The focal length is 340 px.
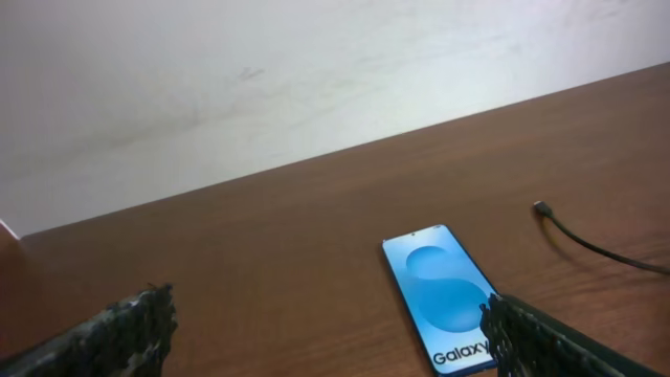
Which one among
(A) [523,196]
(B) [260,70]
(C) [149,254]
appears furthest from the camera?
(B) [260,70]

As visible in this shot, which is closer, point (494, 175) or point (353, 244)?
point (353, 244)

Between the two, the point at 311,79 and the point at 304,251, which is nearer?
the point at 304,251

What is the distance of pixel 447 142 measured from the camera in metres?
0.560

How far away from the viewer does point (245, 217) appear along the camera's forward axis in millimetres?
508

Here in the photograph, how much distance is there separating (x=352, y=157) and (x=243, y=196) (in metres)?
0.198

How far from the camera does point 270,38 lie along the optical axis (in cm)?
54.5

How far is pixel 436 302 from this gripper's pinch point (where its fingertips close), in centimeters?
22.6

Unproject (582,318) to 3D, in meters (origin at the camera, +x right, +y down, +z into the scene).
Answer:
(0.186, 0.098, 0.254)

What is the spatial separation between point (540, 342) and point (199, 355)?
0.314 meters

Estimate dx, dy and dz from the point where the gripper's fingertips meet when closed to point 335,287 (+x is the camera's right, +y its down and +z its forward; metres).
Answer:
(0.001, 0.066, 0.249)

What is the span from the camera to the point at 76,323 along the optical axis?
15.48 inches

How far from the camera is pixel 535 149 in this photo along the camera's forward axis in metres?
0.478

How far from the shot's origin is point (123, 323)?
0.078 m

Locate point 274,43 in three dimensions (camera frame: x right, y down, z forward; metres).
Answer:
(-0.098, -0.236, 0.549)

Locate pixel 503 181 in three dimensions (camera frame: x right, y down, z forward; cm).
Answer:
(21.3, -1.0, 43.0)

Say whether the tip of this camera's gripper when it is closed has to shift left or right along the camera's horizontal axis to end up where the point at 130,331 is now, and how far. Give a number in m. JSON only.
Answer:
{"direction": "left", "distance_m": 0.048}

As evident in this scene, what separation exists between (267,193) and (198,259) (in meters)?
0.157

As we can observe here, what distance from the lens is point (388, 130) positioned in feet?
2.086

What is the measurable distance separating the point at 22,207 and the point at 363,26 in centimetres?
70.9

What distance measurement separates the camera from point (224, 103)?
0.584 meters

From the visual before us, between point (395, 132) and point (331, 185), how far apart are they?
7.53 inches

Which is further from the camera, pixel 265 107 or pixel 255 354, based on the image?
pixel 265 107

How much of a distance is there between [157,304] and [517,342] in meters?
0.096

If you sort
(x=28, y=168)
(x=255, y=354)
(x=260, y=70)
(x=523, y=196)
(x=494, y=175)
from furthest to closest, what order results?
(x=28, y=168)
(x=260, y=70)
(x=494, y=175)
(x=523, y=196)
(x=255, y=354)

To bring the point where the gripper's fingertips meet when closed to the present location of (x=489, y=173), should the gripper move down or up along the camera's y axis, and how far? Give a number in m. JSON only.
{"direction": "up", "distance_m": 0.055}

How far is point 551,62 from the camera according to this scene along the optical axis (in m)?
0.607
